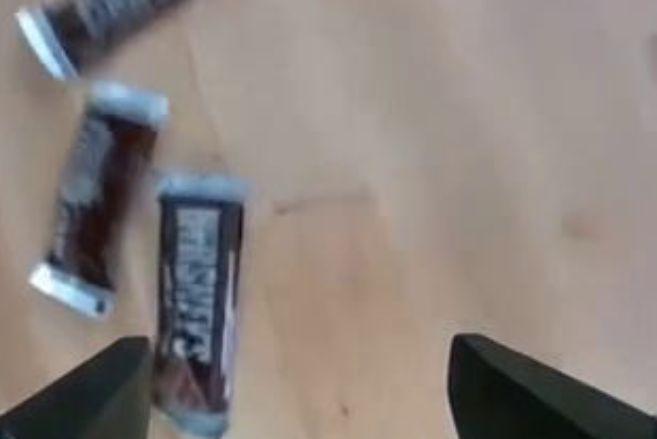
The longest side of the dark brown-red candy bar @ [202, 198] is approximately 90 millimetres.
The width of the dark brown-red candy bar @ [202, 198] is 28 millimetres.
